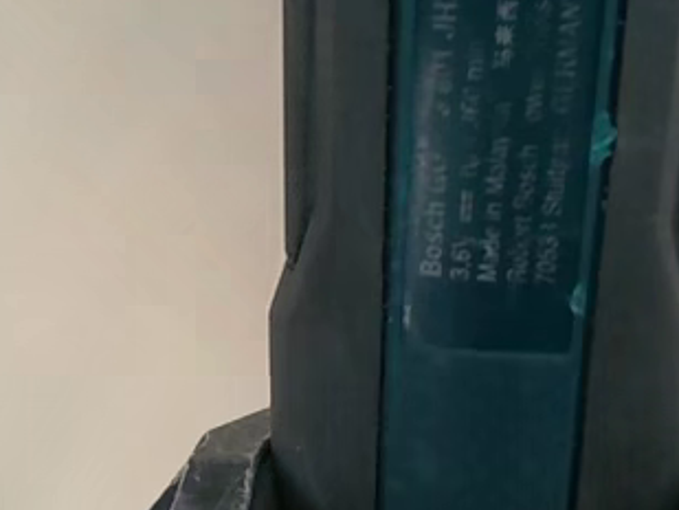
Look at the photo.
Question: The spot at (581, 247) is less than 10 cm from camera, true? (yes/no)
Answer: Yes

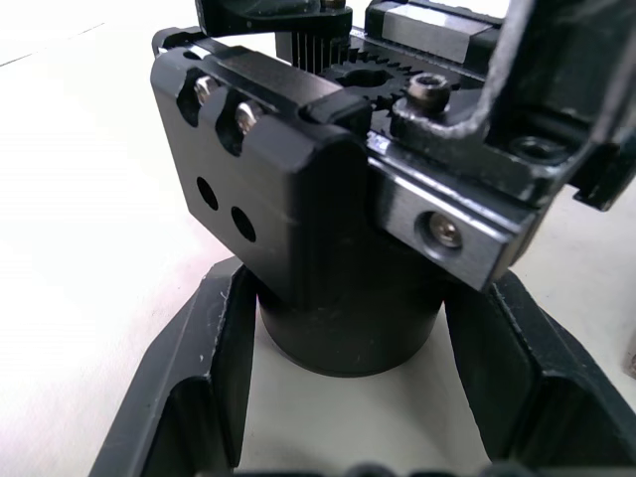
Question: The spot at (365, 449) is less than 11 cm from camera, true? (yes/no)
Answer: Yes

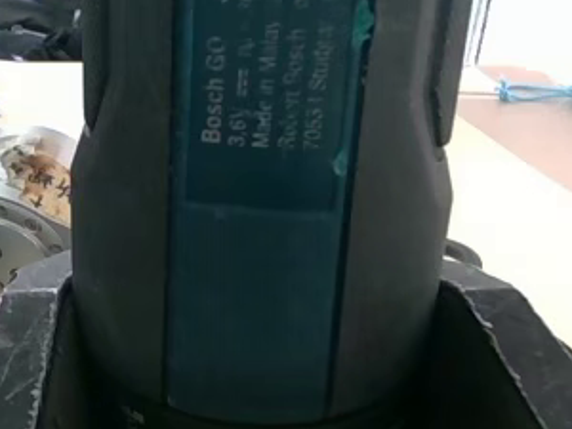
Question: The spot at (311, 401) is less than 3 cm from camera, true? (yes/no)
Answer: No

